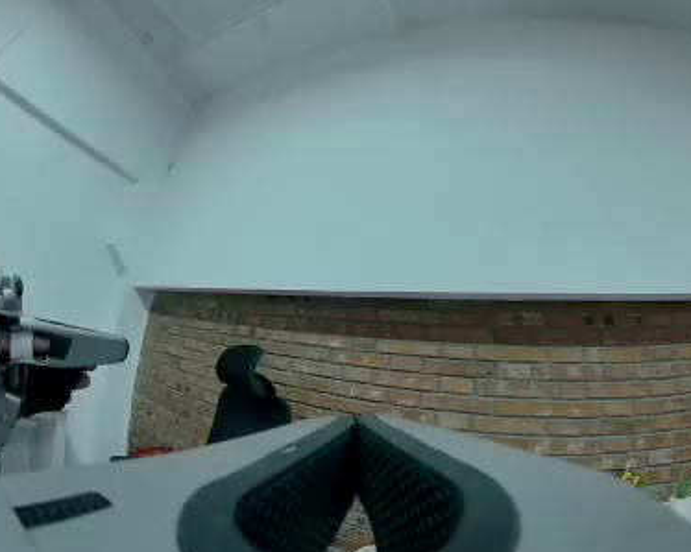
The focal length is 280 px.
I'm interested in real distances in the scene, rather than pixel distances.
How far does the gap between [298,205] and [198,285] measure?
656 millimetres

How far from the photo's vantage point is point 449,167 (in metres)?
0.99

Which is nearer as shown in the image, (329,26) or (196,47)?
(329,26)

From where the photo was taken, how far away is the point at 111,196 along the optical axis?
1.57m

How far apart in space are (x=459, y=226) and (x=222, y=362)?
1.05m

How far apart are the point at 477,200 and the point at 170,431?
184.9 cm

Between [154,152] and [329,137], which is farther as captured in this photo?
[154,152]

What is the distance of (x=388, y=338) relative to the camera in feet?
3.35

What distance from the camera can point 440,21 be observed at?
135.0 centimetres

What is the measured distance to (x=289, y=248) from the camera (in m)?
1.17

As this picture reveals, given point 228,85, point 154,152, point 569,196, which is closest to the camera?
point 569,196

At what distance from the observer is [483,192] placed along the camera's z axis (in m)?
0.90

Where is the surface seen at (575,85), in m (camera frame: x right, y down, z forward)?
(1.002, -0.841, 0.872)

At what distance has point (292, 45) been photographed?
1.69m

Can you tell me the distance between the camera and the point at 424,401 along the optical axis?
2.925 ft

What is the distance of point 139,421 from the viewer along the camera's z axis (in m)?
1.42

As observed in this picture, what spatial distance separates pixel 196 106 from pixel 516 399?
3.08 m

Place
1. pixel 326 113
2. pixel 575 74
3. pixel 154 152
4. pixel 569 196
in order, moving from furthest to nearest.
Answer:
pixel 154 152
pixel 326 113
pixel 575 74
pixel 569 196

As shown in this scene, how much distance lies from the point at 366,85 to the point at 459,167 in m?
0.81

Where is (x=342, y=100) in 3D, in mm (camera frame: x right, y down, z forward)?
(-20, -965, 1397)

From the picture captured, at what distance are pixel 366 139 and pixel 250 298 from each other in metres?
0.95

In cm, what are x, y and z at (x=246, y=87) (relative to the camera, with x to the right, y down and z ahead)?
(-82.1, -154.9, 199.7)
